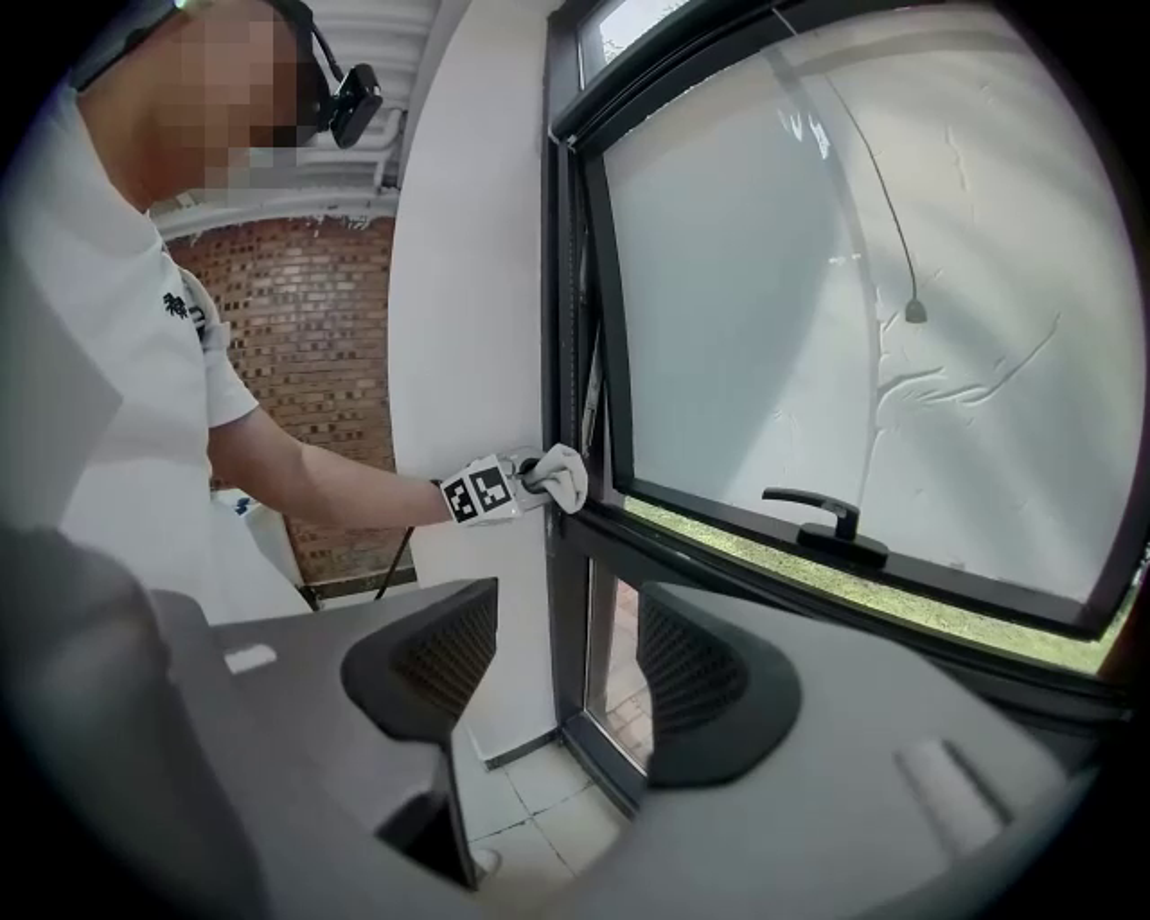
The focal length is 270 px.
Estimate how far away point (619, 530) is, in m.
0.382
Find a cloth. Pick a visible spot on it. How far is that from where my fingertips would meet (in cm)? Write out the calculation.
Where the fingertips would meet: pixel (553, 579), depth ≈ 10.7 cm
Cloth: pixel (559, 475), depth ≈ 40.0 cm
Ahead = object depth - fingertip depth = 40.0 - 10.7 = 29.3 cm
Right of the fingertips ≈ -0.9 cm
Down from the fingertips ≈ -1.9 cm
Straight-line distance = √(ahead² + right² + down²) = √(29.3² + (-0.9)² + (-1.9)²) = 29.4 cm
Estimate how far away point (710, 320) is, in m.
0.340
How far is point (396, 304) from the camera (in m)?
0.339
